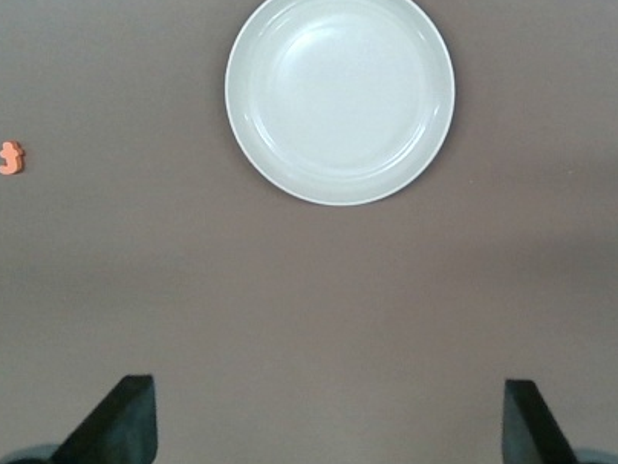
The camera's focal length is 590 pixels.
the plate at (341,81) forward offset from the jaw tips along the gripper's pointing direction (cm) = 37.9
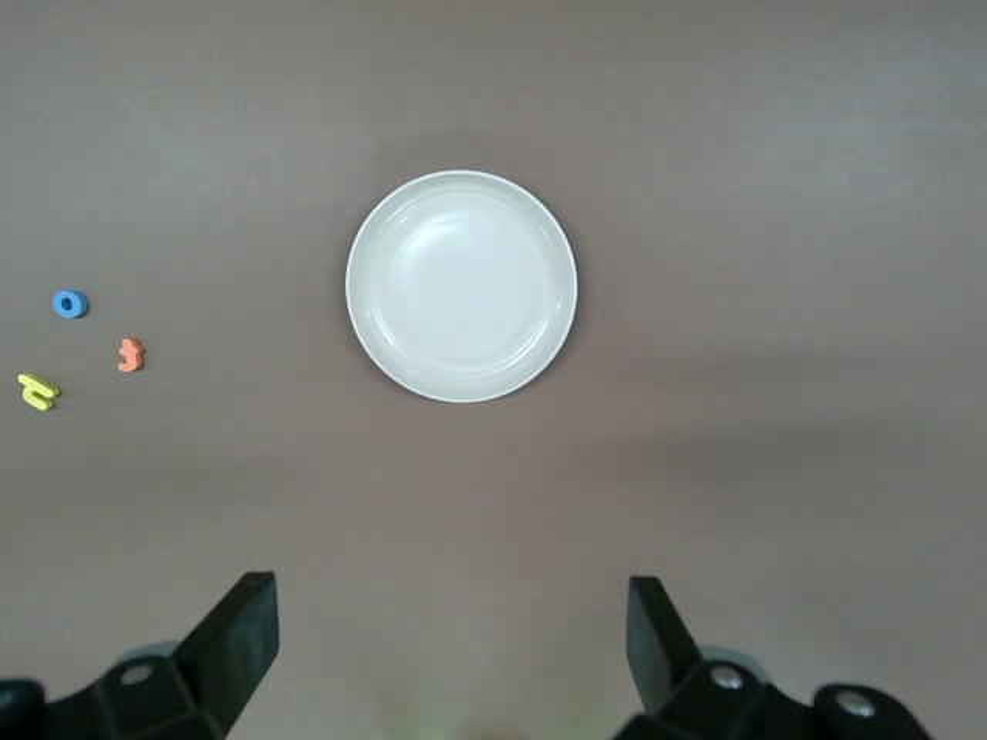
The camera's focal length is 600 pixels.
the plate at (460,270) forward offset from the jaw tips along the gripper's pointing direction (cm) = 37.9
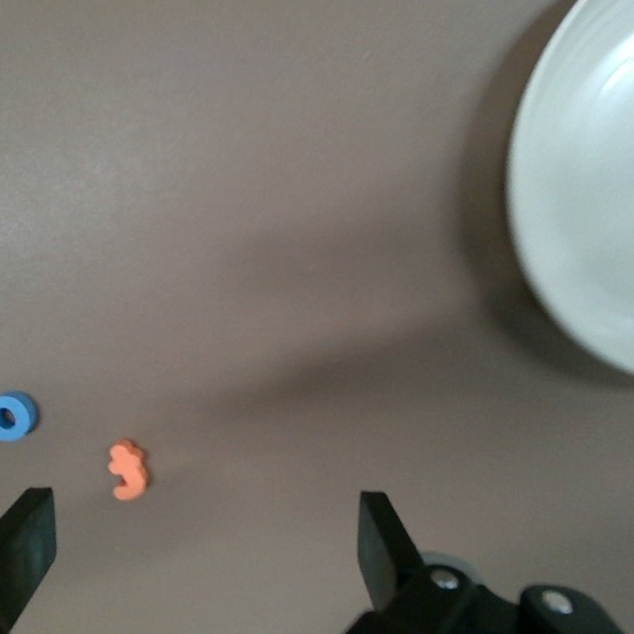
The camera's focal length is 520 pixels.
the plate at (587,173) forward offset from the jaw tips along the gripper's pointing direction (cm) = 8.0
